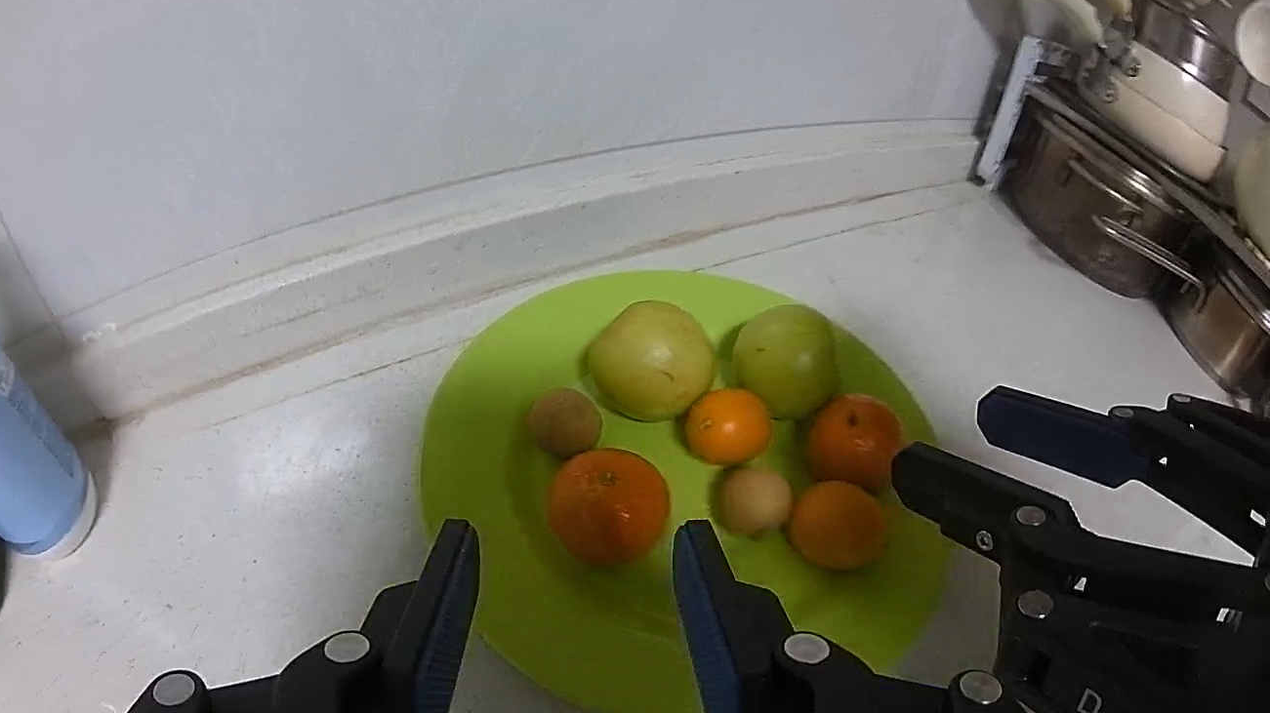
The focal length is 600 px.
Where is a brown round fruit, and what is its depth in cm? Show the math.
Position in the image: (563, 419)
Endpoints: (533, 438), (595, 407)
Apparent size = sqrt((595 - 533)^2 + (438 - 407)^2) = 69 px
True size ≈ 2.7 cm
Depth = focal length * true size / apparent size = 600 * 2.7 / 69 = 23.5 cm
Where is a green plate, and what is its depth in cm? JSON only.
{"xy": [595, 635], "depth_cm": 18.4}
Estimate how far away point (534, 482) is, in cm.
23.1
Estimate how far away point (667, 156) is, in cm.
33.0
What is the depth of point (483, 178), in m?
0.288
